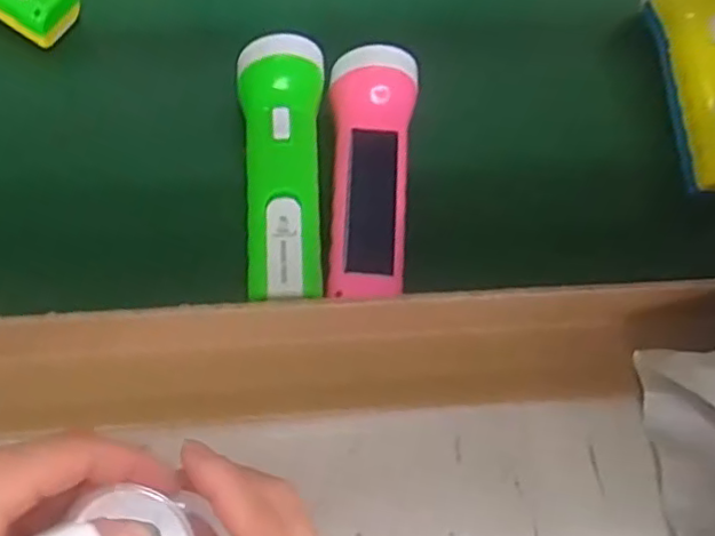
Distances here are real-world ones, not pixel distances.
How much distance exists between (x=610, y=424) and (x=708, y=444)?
0.05 meters

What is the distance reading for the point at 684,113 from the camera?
0.48m

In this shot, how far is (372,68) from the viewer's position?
433 millimetres

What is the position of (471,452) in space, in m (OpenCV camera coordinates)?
(0.060, 0.101, 0.373)

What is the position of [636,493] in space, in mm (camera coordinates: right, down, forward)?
(146, 123, 385)

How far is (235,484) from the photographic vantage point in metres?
0.22

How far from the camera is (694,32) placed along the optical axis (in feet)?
1.63

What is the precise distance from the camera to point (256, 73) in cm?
42.1

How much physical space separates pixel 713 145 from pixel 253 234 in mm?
284

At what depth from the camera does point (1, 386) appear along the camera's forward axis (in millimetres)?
323

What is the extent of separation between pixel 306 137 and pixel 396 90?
6.3cm

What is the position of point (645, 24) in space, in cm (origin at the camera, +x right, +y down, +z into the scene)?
(17.9, -15.3, 51.1)

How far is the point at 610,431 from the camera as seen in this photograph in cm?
39.5

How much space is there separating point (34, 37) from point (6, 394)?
0.793 feet

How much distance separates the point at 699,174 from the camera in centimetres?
47.1

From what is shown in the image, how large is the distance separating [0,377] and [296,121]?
222mm

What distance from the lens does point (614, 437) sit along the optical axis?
394 millimetres

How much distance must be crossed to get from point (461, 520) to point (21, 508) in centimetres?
24.0
